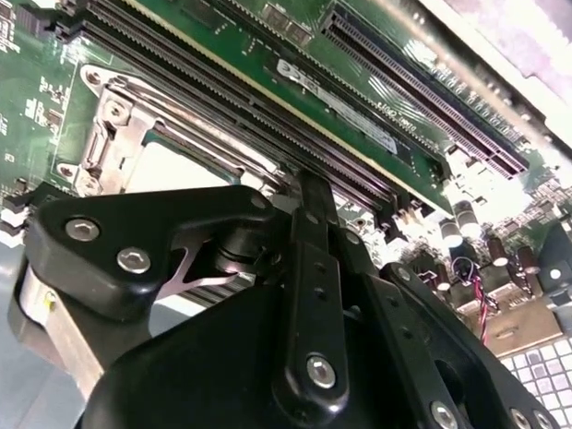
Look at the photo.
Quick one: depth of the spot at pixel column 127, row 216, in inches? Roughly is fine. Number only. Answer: 3
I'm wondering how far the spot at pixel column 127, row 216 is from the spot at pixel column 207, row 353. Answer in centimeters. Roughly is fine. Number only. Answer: 4
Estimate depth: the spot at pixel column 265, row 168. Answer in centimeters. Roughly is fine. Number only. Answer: 15
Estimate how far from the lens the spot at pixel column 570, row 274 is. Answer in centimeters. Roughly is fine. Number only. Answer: 16
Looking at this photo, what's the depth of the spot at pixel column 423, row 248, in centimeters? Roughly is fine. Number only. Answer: 18
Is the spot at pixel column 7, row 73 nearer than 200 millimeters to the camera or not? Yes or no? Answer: Yes.
